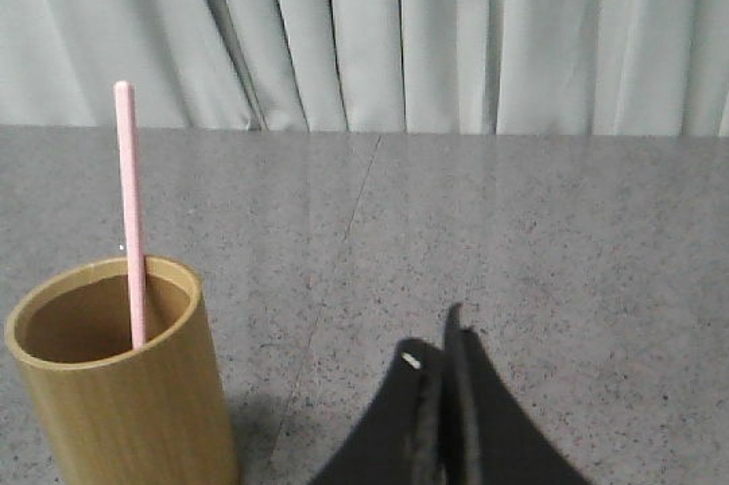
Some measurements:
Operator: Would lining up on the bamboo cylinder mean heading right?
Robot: No
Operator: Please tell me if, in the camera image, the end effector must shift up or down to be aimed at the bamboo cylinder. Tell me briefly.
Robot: Camera frame says down.
